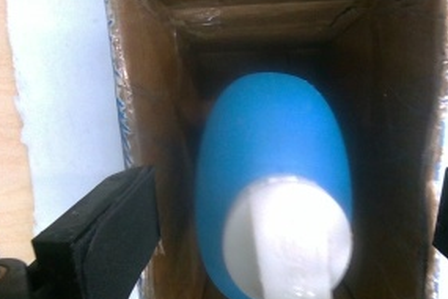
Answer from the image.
If a curtain were drawn across the photo starting from the right edge, would the box at 341,29 be hidden before the centre is?
A) no
B) yes
-> B
Viewed upside down, would the bottle at 272,181 look lower in the photo than the white cap at 286,233?
A) no
B) yes
-> B
